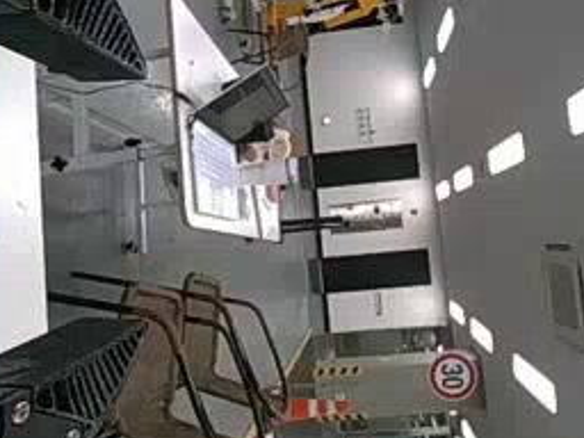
Question: I need to know which of the spot at pixel (x=553, y=122) and the spot at pixel (x=167, y=400) is farther from the camera.
a) the spot at pixel (x=553, y=122)
b) the spot at pixel (x=167, y=400)
Answer: a

Question: I need to know which of the spot at pixel (x=277, y=181) and the spot at pixel (x=534, y=236) is farther from the camera.
a) the spot at pixel (x=277, y=181)
b) the spot at pixel (x=534, y=236)
Answer: b

Question: I need to know which of the spot at pixel (x=147, y=151) and the spot at pixel (x=420, y=28) is farther from the camera.
a) the spot at pixel (x=147, y=151)
b) the spot at pixel (x=420, y=28)
Answer: b

Question: How far does the spot at pixel (x=78, y=124) lie from the point of view of this shot?
a) 2.64 m
b) 0.69 m
c) 1.35 m
Answer: c

